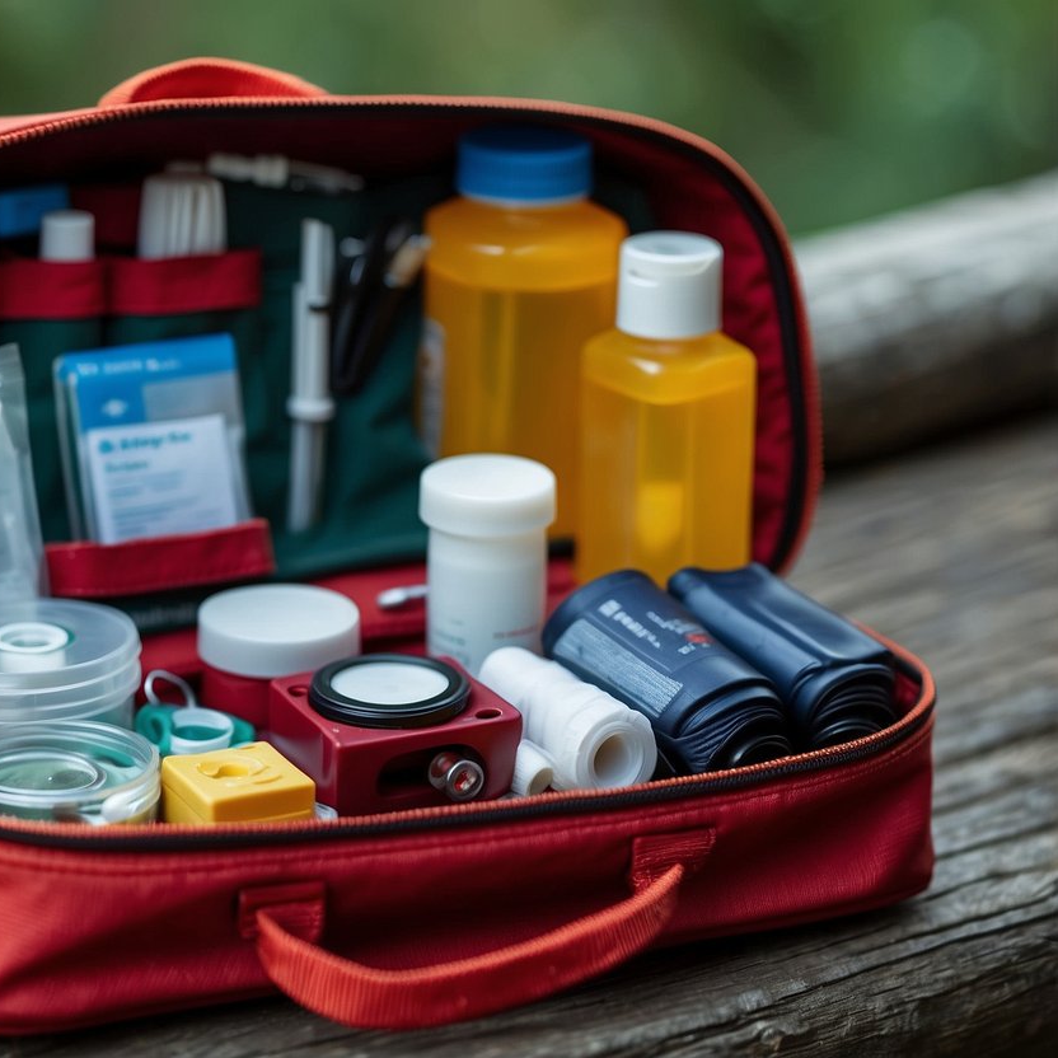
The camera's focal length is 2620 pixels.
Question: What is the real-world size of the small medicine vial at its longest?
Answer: Looks like 0.051 m.

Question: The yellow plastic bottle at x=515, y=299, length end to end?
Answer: Somewhere around 0.104 m.

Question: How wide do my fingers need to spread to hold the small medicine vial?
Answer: Approximately 0.028 m.

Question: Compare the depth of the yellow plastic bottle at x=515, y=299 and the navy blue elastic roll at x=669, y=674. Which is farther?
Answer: Farther: the yellow plastic bottle

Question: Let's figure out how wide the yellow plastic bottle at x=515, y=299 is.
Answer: Just about 0.048 m.

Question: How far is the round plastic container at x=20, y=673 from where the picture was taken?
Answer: 0.581 m or so.

